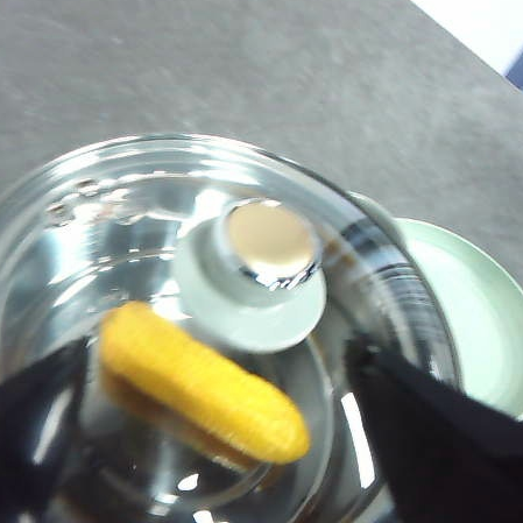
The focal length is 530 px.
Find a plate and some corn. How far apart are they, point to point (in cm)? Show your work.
Plate: pixel (502, 343), depth ≈ 47.6 cm
Corn: pixel (181, 372), depth ≈ 28.5 cm
Difference in the image plane ≈ 27.4 cm
Depth difference = 47.6 − 28.5 = 19.1 cm
Total distance = √(difference in the image plane² + depth difference²) = √(27.4² + 19.1²) = 33.4 cm
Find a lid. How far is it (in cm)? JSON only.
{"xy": [85, 238], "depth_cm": 30.2}
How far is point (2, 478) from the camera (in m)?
0.091
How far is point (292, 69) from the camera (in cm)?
68.8
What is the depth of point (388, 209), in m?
0.557
